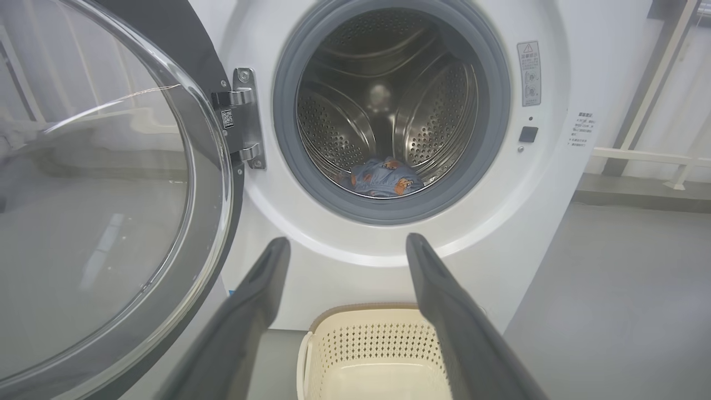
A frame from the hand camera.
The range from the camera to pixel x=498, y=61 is 0.344 m.
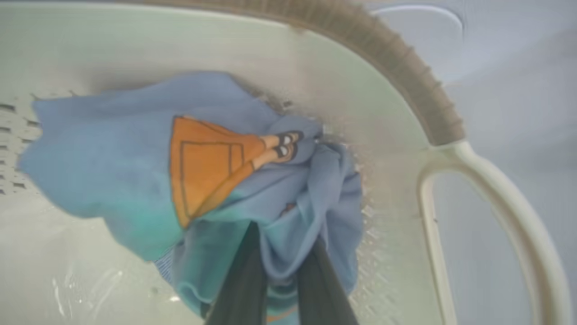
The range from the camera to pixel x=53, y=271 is 0.150 m.
